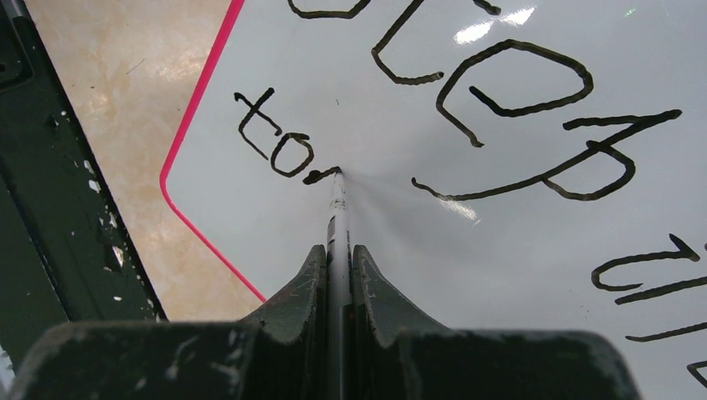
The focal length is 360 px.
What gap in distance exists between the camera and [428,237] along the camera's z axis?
18.4 centimetres

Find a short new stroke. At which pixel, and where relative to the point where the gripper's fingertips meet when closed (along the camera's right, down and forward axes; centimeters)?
(321,175), offset (-1.4, -3.5, 4.5)

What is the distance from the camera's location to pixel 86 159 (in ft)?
0.964

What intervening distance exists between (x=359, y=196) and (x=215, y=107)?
97 mm

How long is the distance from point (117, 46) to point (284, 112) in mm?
214

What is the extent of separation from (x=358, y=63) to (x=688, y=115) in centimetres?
11.6

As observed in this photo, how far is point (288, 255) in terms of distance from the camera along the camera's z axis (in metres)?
0.242

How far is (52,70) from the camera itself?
0.292 metres

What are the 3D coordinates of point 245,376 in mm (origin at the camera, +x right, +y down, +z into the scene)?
(-9, 15, 31)

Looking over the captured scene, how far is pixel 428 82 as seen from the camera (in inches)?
5.68

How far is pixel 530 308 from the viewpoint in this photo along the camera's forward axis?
0.589 feet

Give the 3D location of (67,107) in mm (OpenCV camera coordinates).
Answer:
(-235, -78, 292)

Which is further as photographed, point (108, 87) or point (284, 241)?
point (108, 87)

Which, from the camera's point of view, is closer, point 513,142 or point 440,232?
point 513,142

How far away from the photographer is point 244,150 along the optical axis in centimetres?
21.0

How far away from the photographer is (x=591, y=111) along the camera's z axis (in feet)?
0.411

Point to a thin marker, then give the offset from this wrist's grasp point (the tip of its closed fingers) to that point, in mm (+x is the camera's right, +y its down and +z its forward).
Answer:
(338, 218), offset (-3, -14, 4)

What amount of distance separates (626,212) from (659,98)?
4.4 cm

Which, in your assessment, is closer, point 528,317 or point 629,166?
point 629,166
